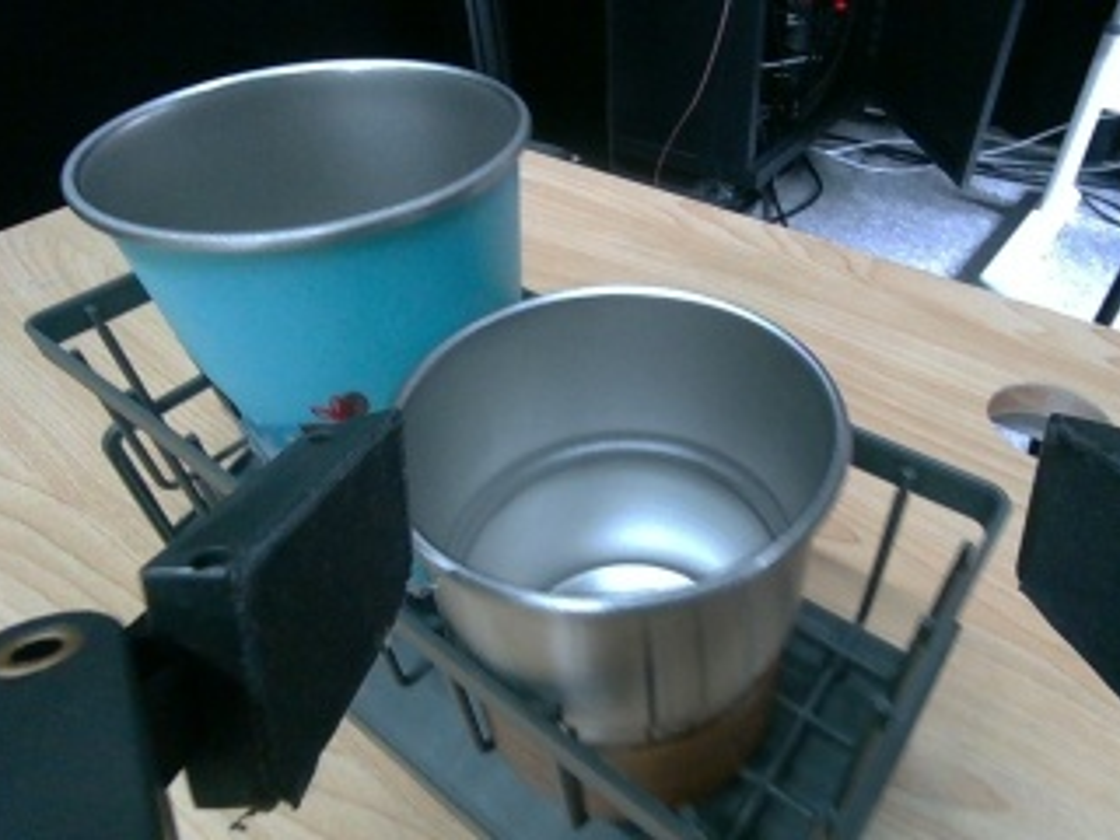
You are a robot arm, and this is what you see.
1. Tell me how wide the teal cup at [313, 243] is. A rough figure will do. Say it as you would aloud.
eighty-three millimetres
2. What's the 3D distance the steel cup at [635, 526] to the teal cup at [313, 243]? A rough figure will do. Say it as you would aloud.
ninety-nine millimetres
3. How far back from the lens is the steel cup at [635, 526]? A rough figure will do. Say it as you would aloud.
one hundred eighty-six millimetres
